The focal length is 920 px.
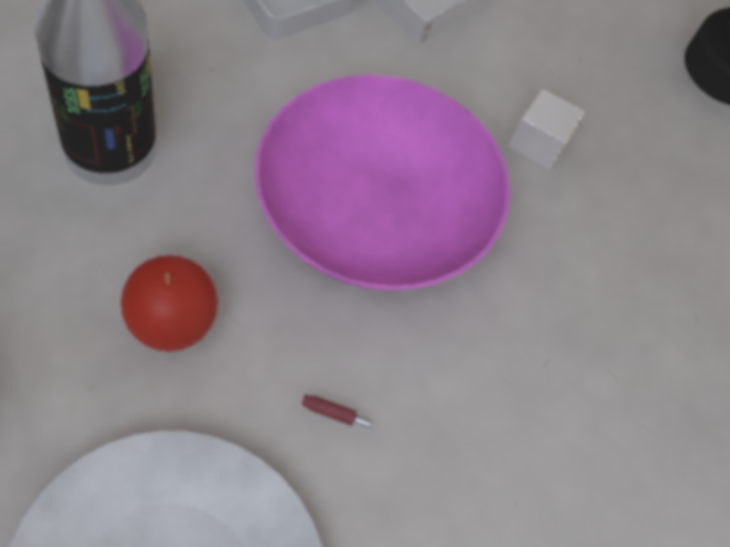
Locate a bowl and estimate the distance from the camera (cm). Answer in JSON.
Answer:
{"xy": [381, 182], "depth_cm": 65.9}

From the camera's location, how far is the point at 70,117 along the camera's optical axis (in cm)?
56.6

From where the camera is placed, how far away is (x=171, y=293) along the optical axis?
53.8 centimetres

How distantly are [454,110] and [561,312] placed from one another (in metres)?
0.15

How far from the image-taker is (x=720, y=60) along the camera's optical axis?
71.9 cm

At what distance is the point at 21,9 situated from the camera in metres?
0.69

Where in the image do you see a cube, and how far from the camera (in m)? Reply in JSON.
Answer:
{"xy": [546, 127], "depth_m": 0.664}

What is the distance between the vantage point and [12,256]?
1.945 ft

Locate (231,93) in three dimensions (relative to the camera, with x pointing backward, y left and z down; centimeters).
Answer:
(-68.2, 10.0, -13.5)

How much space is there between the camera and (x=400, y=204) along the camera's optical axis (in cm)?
65.3

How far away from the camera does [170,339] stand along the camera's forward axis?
1.783 feet

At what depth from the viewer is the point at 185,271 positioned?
548 mm

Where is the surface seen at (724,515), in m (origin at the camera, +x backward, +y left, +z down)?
(-0.586, -0.215, 0.146)
